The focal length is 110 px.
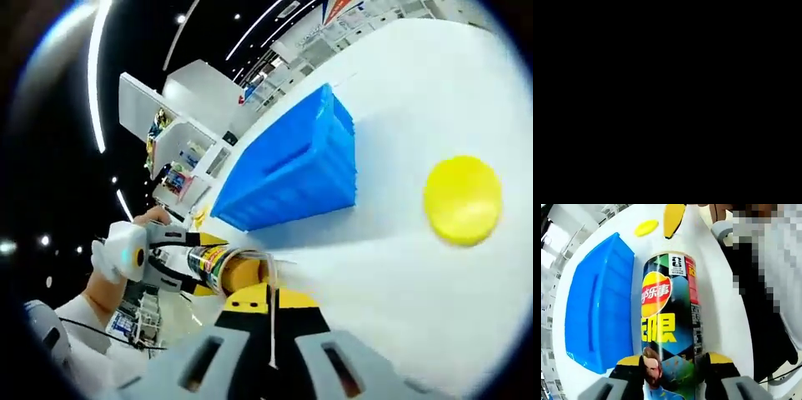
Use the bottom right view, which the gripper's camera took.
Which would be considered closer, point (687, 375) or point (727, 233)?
point (687, 375)

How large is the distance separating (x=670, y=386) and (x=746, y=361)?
0.108m

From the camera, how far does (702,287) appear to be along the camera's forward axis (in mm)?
149

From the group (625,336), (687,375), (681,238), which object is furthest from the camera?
(681,238)

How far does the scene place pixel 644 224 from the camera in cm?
23.9

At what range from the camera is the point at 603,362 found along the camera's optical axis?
9.1 cm

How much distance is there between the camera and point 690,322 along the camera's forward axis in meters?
0.086

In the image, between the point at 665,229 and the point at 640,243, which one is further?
the point at 640,243

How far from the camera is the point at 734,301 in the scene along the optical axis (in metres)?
0.129

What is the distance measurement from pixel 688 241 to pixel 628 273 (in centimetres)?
12.6

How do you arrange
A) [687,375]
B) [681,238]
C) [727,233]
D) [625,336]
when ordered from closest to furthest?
[687,375], [625,336], [681,238], [727,233]

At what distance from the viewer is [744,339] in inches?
4.39

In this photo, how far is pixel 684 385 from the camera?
6.7 centimetres

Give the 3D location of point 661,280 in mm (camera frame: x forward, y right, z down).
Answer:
(94, -9, -19)

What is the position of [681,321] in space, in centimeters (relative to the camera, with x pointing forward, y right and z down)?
(8.4, 0.8, 1.5)

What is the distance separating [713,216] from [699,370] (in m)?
1.087

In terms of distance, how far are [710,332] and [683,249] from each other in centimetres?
14.6

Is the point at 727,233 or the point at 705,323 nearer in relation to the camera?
the point at 705,323

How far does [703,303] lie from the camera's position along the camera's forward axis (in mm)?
143

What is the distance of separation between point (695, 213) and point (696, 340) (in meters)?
0.287

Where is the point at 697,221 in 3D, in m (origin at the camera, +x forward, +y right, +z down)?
(0.190, 0.058, -0.184)

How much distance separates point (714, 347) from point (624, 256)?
0.208 m

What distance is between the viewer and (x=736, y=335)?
11.7 cm
